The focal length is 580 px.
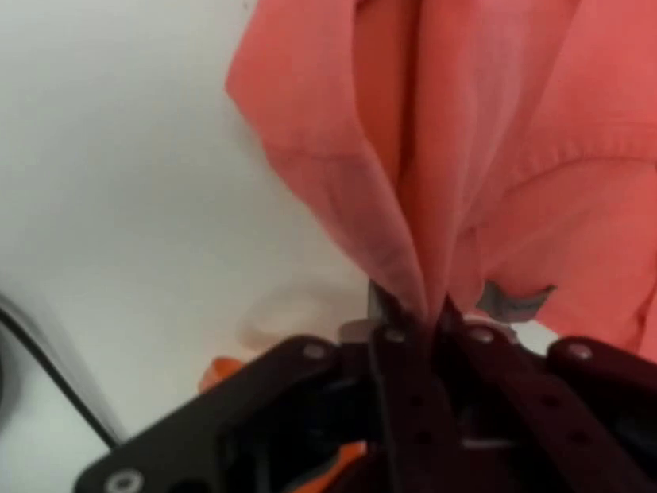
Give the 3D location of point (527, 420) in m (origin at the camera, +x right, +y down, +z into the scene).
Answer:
(0.032, 0.028, 0.095)

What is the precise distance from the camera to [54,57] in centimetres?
16.8

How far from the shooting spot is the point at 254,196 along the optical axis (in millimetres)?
207

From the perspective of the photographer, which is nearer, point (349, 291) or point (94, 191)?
point (94, 191)

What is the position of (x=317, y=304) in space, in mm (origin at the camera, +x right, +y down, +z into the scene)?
(-5, 24, 241)

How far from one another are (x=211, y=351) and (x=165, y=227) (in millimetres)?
63

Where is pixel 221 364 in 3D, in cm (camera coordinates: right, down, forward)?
(-4.3, 4.7, 23.1)

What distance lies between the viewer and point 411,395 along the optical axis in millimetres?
100

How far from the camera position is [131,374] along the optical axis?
23.8 cm

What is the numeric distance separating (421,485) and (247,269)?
154mm

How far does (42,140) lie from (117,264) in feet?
0.17

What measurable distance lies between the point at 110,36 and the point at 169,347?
0.12m

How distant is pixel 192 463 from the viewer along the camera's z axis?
0.09 m

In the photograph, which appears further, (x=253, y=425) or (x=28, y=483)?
(x=28, y=483)

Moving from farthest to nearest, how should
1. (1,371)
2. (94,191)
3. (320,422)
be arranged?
1. (1,371)
2. (94,191)
3. (320,422)

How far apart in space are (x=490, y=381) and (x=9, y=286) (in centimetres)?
17.3

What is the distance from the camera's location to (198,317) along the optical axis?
0.756 ft

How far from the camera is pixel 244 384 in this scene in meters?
0.11

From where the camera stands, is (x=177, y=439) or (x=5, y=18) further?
(x=5, y=18)

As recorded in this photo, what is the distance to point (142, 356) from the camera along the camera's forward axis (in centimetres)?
23.5

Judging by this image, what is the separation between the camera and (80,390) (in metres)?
0.24

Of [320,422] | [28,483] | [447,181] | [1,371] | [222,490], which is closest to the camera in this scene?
[222,490]
